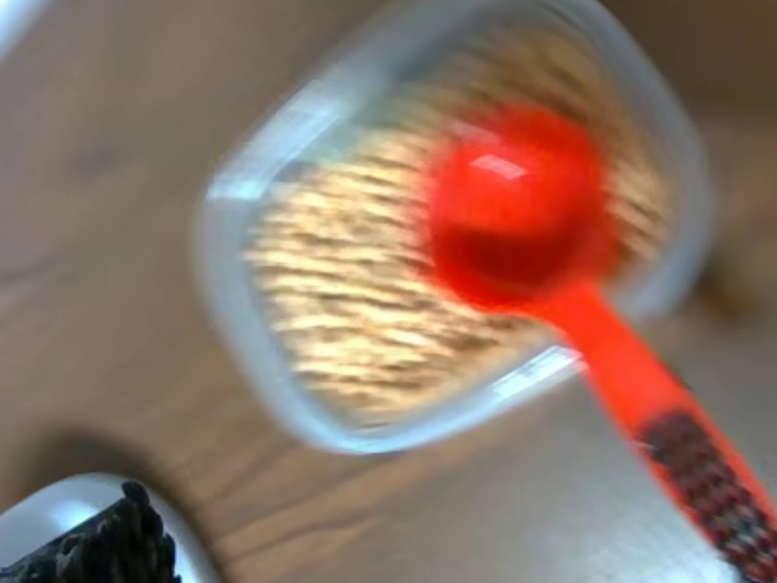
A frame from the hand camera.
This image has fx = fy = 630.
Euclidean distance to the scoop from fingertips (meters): 0.123
